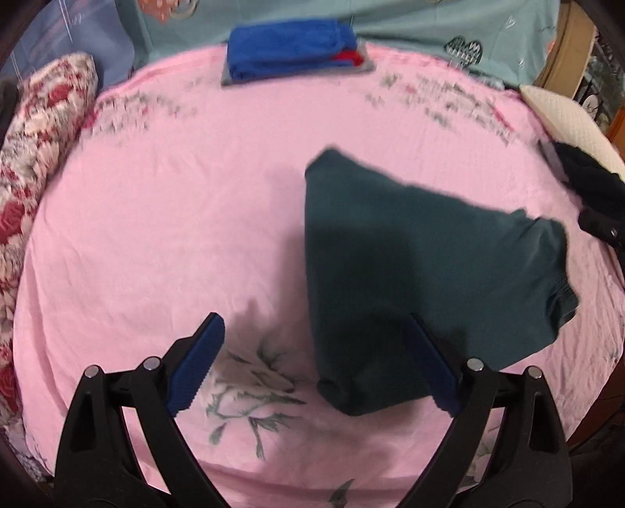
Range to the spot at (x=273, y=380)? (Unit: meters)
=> 0.140 m.
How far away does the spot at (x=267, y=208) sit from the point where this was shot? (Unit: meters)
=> 0.203 m.
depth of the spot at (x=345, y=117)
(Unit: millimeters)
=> 272 mm.
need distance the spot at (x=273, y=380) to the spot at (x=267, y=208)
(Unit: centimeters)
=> 13.7 cm.
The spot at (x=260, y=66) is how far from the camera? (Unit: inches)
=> 11.1 in.
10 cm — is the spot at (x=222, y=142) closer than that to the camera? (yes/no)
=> No.
